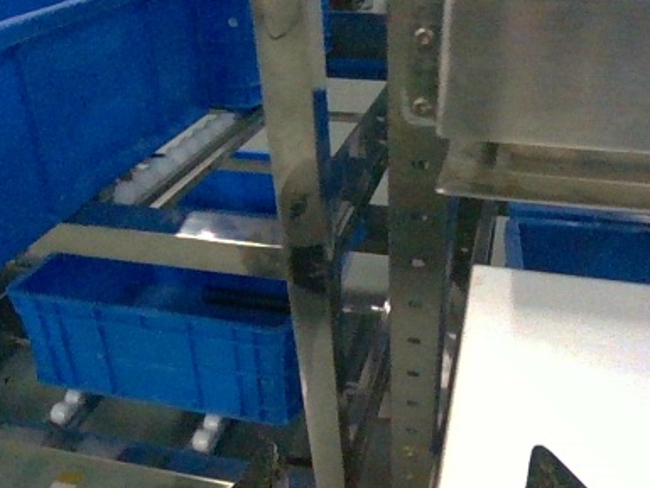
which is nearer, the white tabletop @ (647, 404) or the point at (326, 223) The white tabletop @ (647, 404) is closest.
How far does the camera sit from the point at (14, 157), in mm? I'd say 532mm.
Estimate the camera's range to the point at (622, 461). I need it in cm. 33.9cm, roughly.
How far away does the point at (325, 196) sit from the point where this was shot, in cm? Somewhere near 54.6cm.
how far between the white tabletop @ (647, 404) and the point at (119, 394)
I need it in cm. Around 80.2cm, point to point.
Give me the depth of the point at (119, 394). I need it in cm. About 99.1cm.
